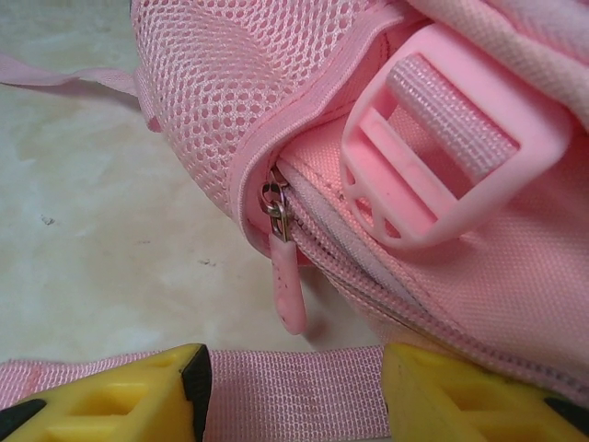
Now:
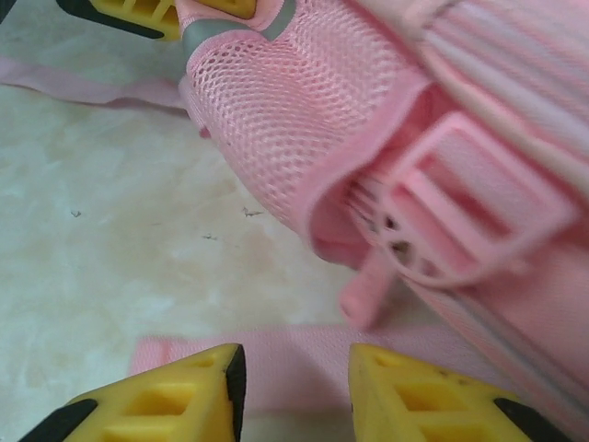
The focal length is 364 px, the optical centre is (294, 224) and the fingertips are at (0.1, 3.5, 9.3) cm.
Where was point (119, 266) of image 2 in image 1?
[96, 287]
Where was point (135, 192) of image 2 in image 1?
[122, 204]
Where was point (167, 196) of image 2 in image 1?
[159, 212]
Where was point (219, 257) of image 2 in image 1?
[218, 287]
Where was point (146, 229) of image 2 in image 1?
[132, 247]
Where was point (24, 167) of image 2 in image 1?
out of view
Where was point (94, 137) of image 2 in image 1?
[77, 138]
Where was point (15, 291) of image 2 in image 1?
out of view
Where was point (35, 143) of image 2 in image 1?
[7, 136]
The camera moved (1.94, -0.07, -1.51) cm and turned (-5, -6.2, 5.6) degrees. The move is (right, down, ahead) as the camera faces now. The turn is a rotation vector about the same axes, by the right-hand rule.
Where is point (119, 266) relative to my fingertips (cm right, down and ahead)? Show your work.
Same point in image 1: (96, 287)
Lens distortion: small
With the camera's turn undone = (96, 287) rotated by (5, 6.2, -5.6) degrees = (151, 268)
Parallax in x = 151 - 119 = 32 px
Pixels from centre = 151 - 294 = -143 px
Depth = (focal length * move right - pixels from centre * move ahead) / parallax = (364 * 1.94 - (-143) * (-1.51)) / 32 = (706.16 - 215.93) / 32 = 490.23 / 32 = 15.3 cm
Right of the camera = (x - centre x) * depth / focal length = (119 - 294) * 15.3 / 364 = -7.4 cm
Down from the camera = (y - centre y) * depth / focal length = (266 - 224) * 15.3 / 364 = 1.8 cm
From the fingertips = (right, down, depth) - fingertips = (-7.4, 1.8, 15.3) - (0.1, 3.5, 9.3) = (-7.5, -1.7, 6.0) cm
Is that point where the fingertips would close? no
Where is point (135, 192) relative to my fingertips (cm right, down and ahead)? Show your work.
Same point in image 1: (122, 204)
Lens distortion: small
With the camera's turn undone = (122, 204) rotated by (5, 6.2, -5.6) degrees = (164, 188)
Parallax in x = 164 - 135 = 29 px
Pixels from centre = 164 - 294 = -130 px
Depth = (focal length * move right - pixels from centre * move ahead) / parallax = (364 * 1.94 - (-130) * (-1.51)) / 29 = (706.16 - 196.3) / 29 = 509.86 / 29 = 17.6 cm
Right of the camera = (x - centre x) * depth / focal length = (135 - 294) * 17.6 / 364 = -7.7 cm
Down from the camera = (y - centre y) * depth / focal length = (192 - 224) * 17.6 / 364 = -1.5 cm
From the fingertips = (right, down, depth) - fingertips = (-7.7, -1.5, 17.6) - (0.1, 3.5, 9.3) = (-7.8, -5.0, 8.3) cm
Is that point where the fingertips would close? no
